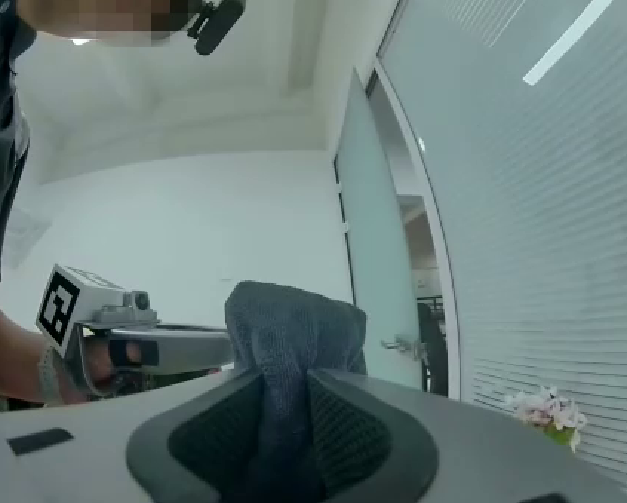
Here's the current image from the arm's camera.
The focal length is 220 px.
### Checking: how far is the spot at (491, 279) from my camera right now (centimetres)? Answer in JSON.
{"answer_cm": 56}

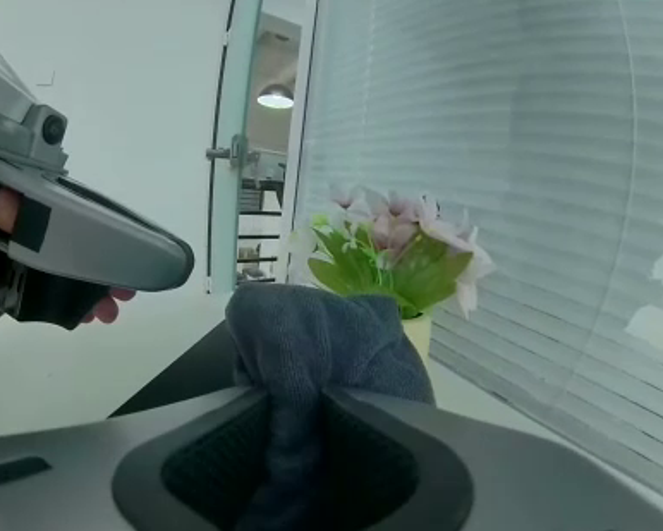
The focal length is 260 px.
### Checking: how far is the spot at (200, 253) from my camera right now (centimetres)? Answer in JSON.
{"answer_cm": 136}

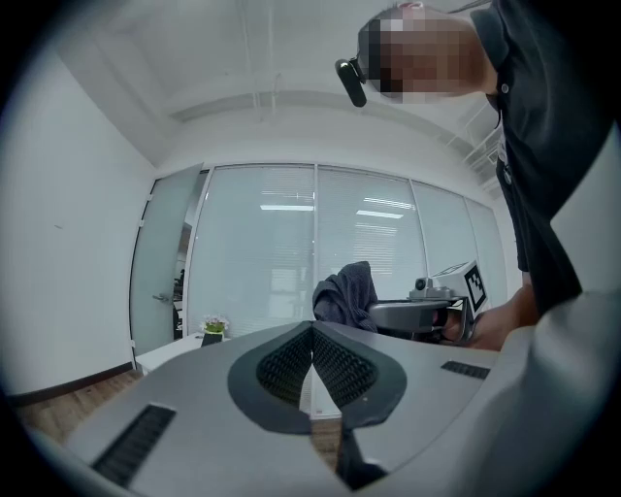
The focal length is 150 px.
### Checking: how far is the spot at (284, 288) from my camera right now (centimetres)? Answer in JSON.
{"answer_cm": 108}

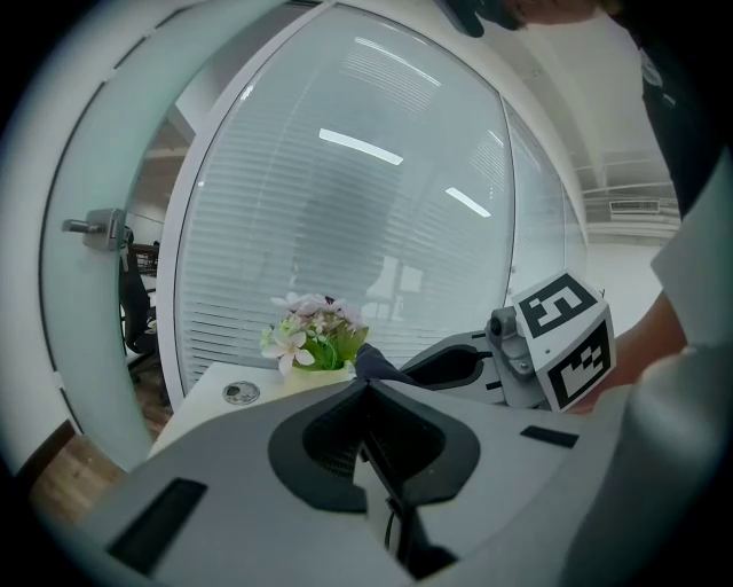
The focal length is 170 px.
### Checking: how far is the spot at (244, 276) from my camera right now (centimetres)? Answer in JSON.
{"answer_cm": 33}

